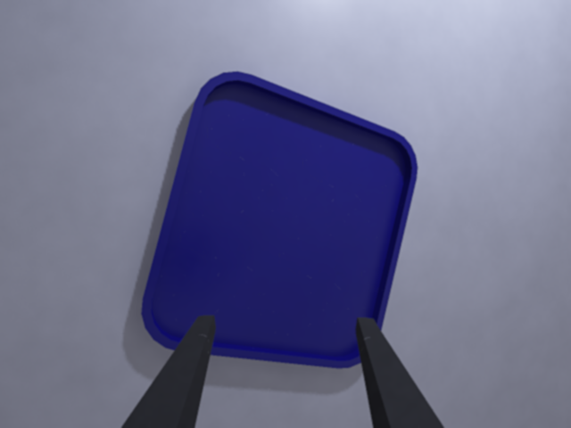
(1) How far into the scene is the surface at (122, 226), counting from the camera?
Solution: It's about 27.7 centimetres away.
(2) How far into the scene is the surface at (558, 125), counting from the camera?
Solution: It's about 44.0 centimetres away.
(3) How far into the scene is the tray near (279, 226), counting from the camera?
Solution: It's about 31.8 centimetres away.
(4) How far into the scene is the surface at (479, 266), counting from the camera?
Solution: It's about 40.6 centimetres away.
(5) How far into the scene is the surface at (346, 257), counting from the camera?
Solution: It's about 34.3 centimetres away.
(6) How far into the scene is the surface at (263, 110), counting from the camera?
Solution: It's about 30.8 centimetres away.
